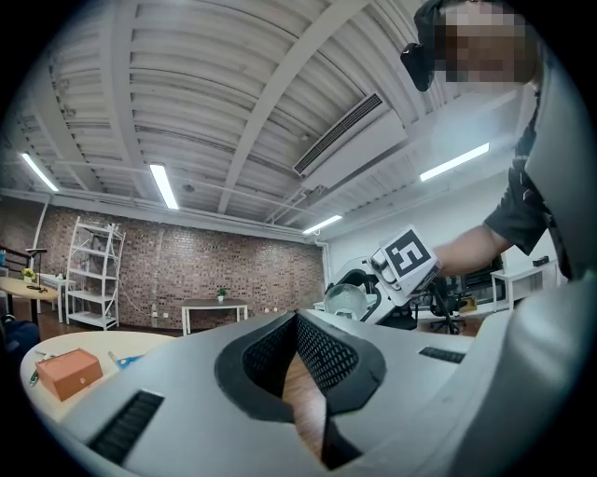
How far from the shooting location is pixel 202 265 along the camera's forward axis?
2822 millimetres

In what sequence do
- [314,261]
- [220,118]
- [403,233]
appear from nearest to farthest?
1. [403,233]
2. [220,118]
3. [314,261]

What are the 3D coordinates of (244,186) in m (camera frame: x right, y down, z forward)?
(-1.038, -0.974, 2.533)

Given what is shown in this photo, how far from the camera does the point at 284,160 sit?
200.6 centimetres

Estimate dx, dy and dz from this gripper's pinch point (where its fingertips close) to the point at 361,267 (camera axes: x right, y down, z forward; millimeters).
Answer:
(107, 3, 132)

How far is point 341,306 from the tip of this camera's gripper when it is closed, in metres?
0.151

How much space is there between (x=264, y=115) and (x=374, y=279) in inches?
63.37

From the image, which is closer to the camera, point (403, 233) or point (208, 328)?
point (403, 233)

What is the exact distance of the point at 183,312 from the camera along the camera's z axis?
179.3 cm

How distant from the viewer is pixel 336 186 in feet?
7.595

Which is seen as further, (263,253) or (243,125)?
(263,253)

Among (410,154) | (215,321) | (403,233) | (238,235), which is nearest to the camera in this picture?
(403,233)

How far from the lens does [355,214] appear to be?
3.583 metres

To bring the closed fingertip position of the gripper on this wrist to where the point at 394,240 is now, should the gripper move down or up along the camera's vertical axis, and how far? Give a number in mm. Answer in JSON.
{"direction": "up", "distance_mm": 48}

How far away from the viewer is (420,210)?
2511 millimetres

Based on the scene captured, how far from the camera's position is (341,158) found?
1.658m

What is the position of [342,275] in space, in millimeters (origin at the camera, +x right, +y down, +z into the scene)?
(85, 74, 260)

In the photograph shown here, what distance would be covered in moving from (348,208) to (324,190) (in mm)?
1373

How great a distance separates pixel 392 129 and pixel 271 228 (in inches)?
125.18

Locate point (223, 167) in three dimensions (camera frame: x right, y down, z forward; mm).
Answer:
(-1220, -1137, 1987)

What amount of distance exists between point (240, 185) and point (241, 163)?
86.6 cm

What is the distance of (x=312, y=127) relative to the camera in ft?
4.846

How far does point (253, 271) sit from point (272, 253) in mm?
751

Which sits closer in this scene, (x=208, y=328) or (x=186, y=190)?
(x=186, y=190)

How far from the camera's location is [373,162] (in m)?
1.767

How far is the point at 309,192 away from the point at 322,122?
4.693 ft

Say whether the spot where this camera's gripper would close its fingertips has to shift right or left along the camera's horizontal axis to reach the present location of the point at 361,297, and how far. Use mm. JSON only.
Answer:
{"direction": "right", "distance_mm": 99}
